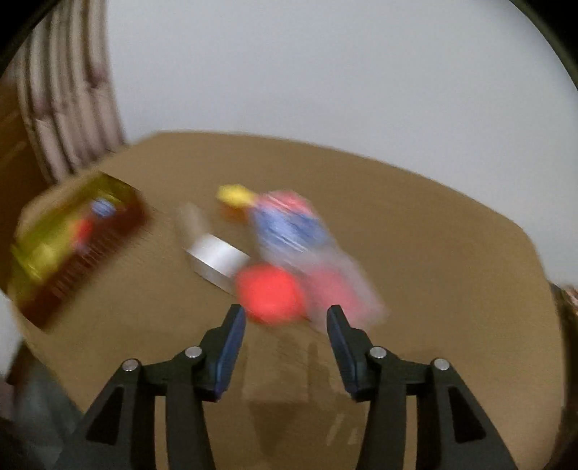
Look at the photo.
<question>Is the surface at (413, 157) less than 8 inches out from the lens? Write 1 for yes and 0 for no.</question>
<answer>0</answer>
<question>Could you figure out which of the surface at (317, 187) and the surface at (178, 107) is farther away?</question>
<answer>The surface at (178, 107)</answer>
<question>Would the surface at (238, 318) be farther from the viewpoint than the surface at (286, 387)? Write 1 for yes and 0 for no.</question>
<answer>0</answer>
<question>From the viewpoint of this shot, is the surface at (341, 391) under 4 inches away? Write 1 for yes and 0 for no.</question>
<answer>0</answer>
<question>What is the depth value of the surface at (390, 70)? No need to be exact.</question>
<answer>12 inches</answer>
